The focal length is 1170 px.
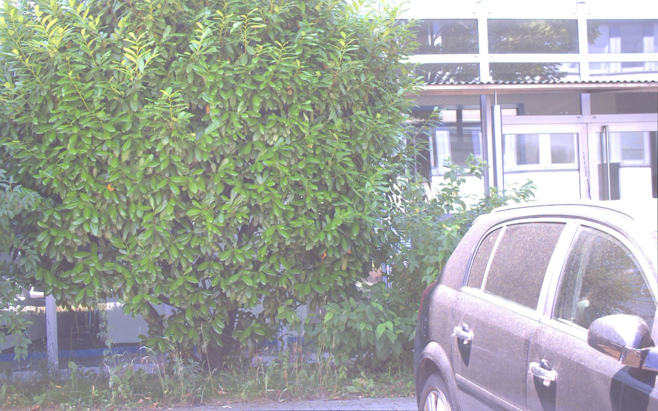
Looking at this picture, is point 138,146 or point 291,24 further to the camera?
point 291,24

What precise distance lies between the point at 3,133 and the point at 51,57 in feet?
2.69

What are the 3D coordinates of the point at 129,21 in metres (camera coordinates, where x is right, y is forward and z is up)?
(-1.44, 8.57, 1.30)

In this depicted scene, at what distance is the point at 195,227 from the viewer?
8.36 m

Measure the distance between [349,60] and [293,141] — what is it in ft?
2.41

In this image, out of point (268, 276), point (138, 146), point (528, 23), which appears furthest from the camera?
point (528, 23)

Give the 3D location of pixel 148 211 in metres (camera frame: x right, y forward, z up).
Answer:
(-1.25, 8.20, -0.07)

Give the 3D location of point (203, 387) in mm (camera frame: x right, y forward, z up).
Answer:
(-900, 8586, -1355)

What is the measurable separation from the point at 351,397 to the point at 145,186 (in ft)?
6.89

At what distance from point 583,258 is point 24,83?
521cm

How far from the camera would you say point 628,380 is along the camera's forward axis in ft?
12.0

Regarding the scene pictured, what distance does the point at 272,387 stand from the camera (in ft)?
27.9

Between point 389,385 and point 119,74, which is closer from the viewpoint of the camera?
point 119,74

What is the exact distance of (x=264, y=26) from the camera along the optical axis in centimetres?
844

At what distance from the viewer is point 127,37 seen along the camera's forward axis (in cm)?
821

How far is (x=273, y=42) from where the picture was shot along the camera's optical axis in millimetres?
8560

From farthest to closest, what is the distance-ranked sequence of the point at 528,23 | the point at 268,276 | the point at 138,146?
the point at 528,23
the point at 268,276
the point at 138,146

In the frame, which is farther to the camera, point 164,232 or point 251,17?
point 251,17

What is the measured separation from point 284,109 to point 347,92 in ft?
1.95

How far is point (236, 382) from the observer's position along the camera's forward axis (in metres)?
8.67

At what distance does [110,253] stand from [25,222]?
2.10 ft

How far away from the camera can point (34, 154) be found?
8.26m

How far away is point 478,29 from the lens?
44.6 ft
